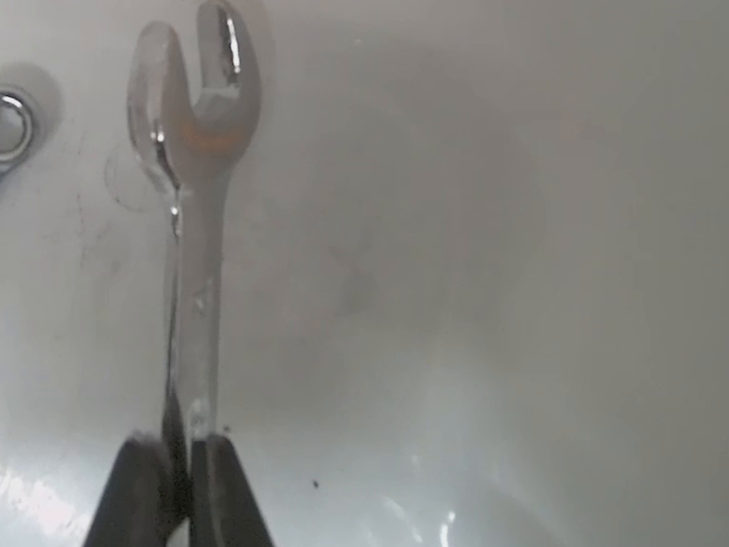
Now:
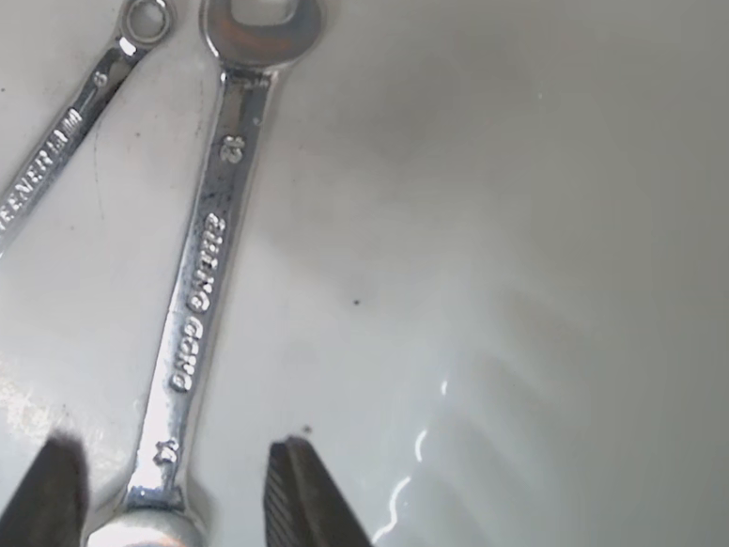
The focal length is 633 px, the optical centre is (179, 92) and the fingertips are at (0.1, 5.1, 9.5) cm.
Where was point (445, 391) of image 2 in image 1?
out of view
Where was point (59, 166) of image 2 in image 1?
out of view
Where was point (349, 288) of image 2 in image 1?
[307, 448]
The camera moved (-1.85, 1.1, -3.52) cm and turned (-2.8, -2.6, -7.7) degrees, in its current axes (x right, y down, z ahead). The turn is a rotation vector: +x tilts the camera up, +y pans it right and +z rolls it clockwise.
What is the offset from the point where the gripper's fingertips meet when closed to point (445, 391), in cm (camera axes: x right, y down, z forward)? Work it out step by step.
Match in image 1: out of view, so can't triangulate
Depth ≈ 15.2 cm
Right of the camera ≈ 6.4 cm
Down from the camera ≈ 6.7 cm
Offset = (right, down, depth) - fingertips = (6.4, 6.7, 15.2) - (0.1, 5.1, 9.5) = (6.3, 1.6, 5.7) cm
Between the fingers? no
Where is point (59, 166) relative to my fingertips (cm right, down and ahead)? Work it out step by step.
Match in image 1: out of view, so can't triangulate
Depth ≈ 14.4 cm
Right of the camera = (x - centre x) · depth / focal length = (59 - 179) · 14.4 / 633 = -2.7 cm
Down from the camera = (y - centre y) · depth / focal length = (166 - 92) · 14.4 / 633 = 1.7 cm
Offset = (right, down, depth) - fingertips = (-2.7, 1.7, 14.4) - (0.1, 5.1, 9.5) = (-2.8, -3.4, 4.9) cm
Between the fingers? no
